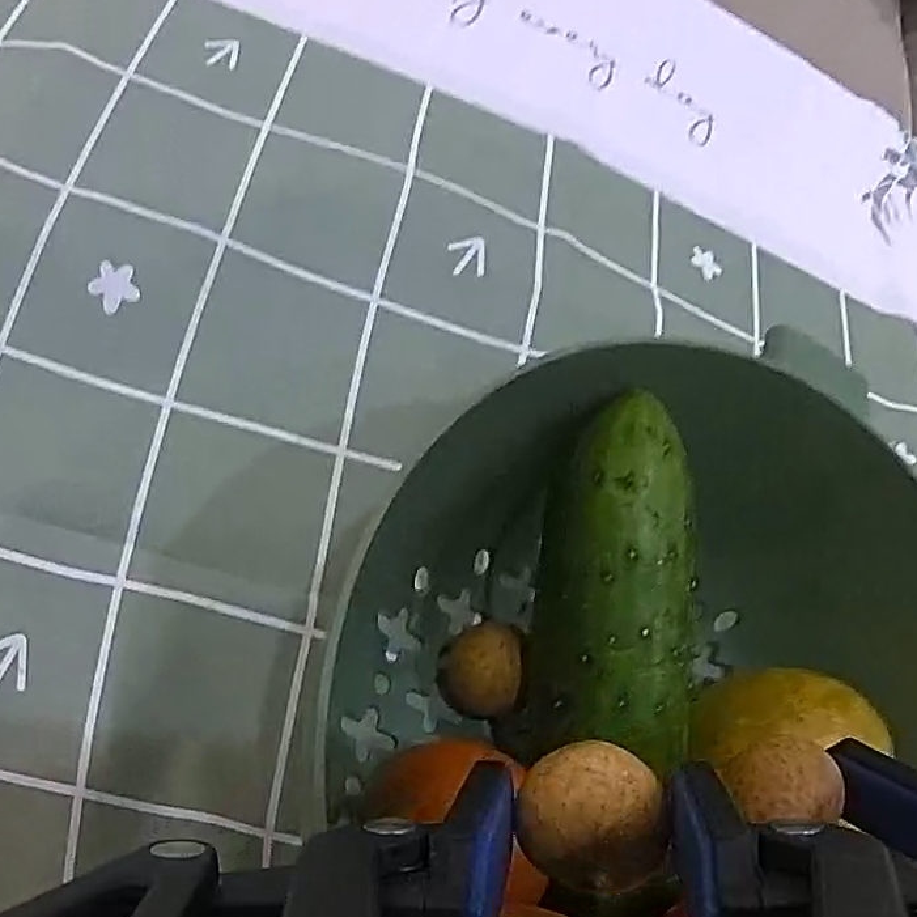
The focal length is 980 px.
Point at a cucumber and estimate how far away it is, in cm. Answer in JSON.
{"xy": [610, 646], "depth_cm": 21.2}
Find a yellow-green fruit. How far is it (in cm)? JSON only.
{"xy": [755, 705], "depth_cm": 24.0}
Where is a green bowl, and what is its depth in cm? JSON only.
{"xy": [835, 569], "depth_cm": 26.4}
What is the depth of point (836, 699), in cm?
24.3
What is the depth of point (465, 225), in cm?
29.1
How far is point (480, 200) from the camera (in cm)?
29.8
